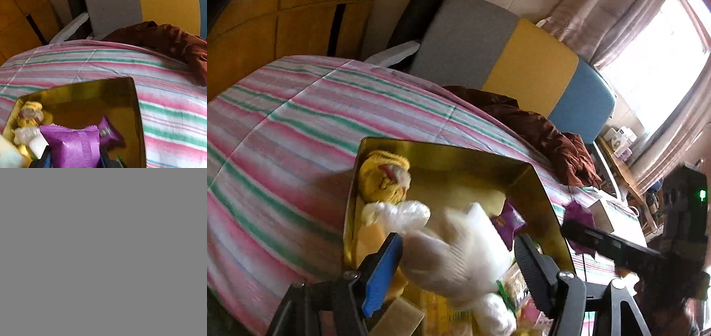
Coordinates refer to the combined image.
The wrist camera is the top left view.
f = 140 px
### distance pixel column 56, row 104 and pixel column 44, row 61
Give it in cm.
25.5

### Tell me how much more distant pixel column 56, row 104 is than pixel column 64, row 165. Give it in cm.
22.8

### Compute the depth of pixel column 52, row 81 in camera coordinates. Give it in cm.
38.3

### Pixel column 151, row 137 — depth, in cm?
21.1

